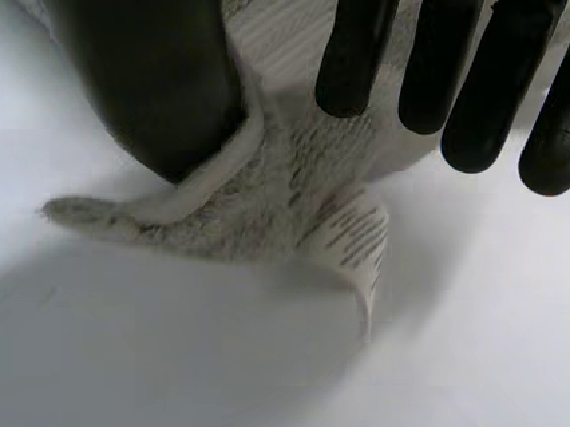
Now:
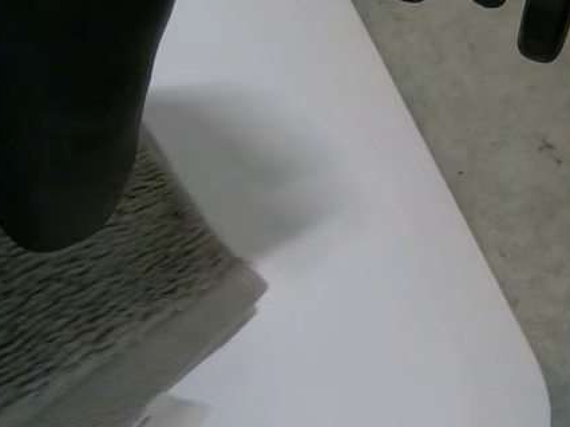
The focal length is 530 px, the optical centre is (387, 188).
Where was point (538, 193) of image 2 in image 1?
out of view
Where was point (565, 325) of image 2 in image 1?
out of view
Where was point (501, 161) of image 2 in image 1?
out of view
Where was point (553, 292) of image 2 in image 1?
out of view
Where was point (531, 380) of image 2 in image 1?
out of view
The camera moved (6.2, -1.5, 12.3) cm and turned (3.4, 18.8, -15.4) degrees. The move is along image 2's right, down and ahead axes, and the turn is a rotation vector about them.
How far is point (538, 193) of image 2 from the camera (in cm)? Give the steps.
Same point in image 1: out of view, so can't triangulate
Depth by eye ≈ 52.4 cm
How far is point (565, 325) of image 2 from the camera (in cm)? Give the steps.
Same point in image 1: out of view, so can't triangulate
Depth by eye ≈ 54.7 cm
